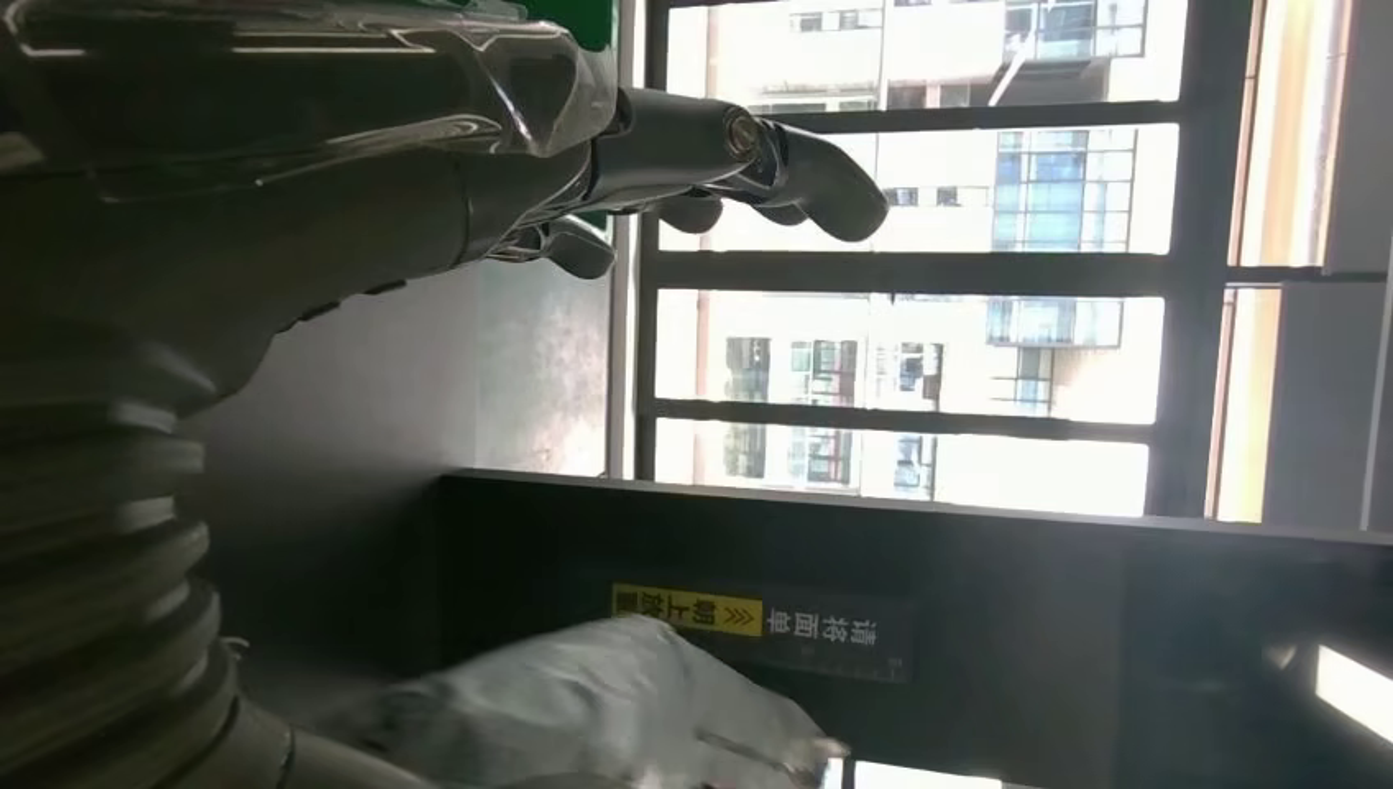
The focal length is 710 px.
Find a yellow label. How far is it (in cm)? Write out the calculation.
Position in the image: (689, 609)
Edges: (611, 600), (763, 619)
Apparent size = sqrt((763 - 611)**2 + (619 - 600)**2) = 153 px
Actual size ~ 8.8 cm
Depth = focal length * actual size / apparent size = 710 * 8.8 / 153 = 40.8 cm
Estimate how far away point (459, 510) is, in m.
0.443
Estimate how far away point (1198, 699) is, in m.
0.359
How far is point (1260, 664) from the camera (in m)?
0.352
